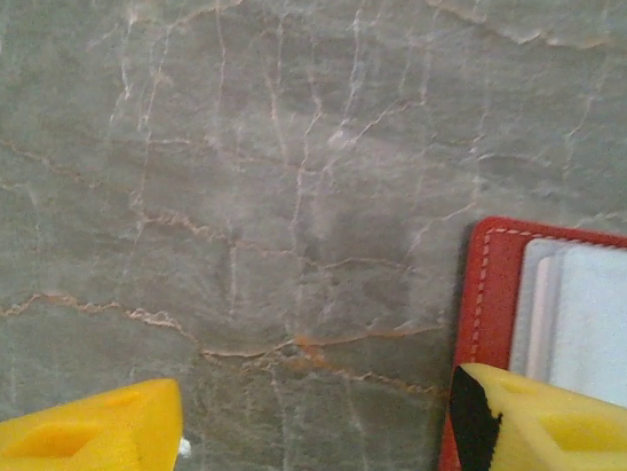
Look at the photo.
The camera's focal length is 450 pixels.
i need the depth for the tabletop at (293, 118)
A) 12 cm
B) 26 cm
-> A
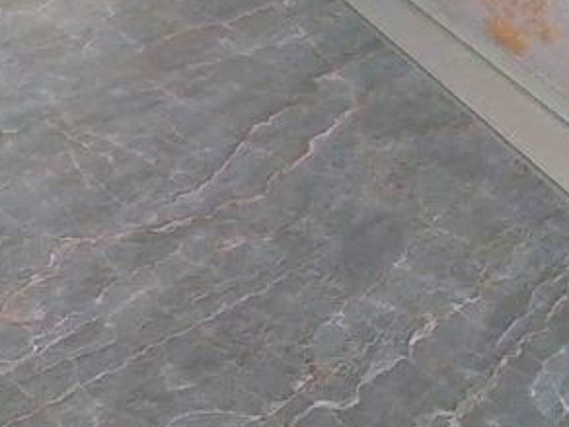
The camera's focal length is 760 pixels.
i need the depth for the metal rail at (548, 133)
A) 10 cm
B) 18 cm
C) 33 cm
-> C
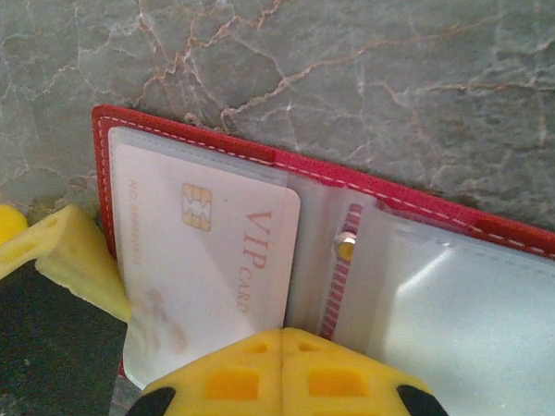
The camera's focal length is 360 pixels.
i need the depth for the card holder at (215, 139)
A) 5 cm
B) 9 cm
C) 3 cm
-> B
